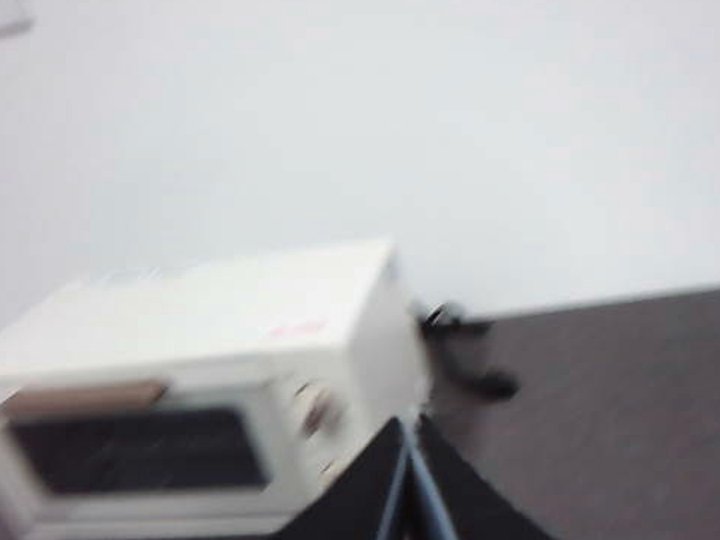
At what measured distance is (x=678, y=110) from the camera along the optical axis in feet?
2.438

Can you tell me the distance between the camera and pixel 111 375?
20.88 inches

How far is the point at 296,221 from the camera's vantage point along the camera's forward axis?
893 millimetres

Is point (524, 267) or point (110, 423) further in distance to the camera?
point (524, 267)

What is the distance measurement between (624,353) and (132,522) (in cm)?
52.7

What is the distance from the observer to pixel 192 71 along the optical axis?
0.833 meters

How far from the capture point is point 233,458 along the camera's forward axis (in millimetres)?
547

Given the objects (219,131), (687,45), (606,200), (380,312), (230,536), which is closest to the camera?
(380,312)

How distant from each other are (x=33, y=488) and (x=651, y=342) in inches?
25.23

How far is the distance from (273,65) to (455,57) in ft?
0.693

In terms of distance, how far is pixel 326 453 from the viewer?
0.517m

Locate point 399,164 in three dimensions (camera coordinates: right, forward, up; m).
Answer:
(0.049, 0.833, 0.130)

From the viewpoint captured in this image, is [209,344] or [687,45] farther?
[687,45]

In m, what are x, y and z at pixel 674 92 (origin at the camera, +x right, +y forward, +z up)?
(0.347, 0.736, 0.197)

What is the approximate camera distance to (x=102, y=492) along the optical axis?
602mm

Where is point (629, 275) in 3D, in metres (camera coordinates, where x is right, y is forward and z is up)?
(0.343, 0.840, -0.006)

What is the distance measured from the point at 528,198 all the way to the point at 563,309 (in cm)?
15.5

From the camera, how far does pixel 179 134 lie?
87.1cm

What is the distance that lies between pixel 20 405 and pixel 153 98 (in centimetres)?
43.8

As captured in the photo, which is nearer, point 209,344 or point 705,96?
point 209,344

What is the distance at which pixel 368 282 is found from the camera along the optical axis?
1.845 feet

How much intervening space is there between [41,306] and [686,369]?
0.651 metres

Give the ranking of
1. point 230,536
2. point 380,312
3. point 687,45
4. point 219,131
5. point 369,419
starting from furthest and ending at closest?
point 219,131 → point 687,45 → point 230,536 → point 380,312 → point 369,419
